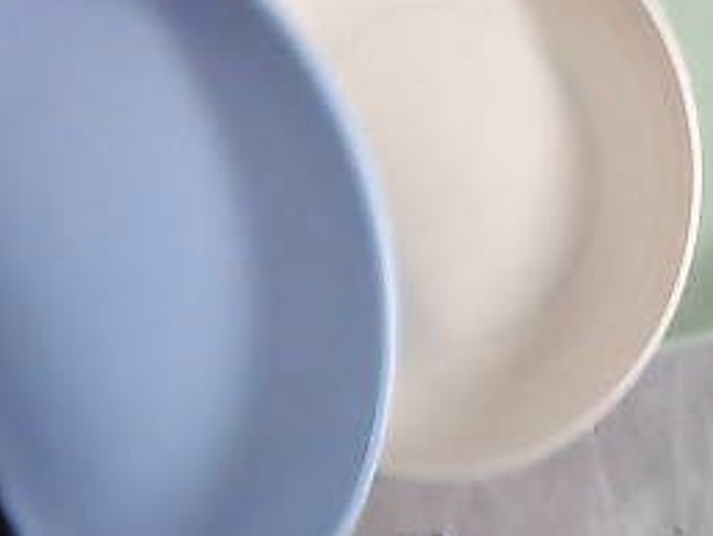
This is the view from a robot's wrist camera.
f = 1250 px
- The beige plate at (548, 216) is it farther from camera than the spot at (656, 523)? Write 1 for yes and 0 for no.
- 0
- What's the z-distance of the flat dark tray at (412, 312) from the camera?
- No flat dark tray in this image.
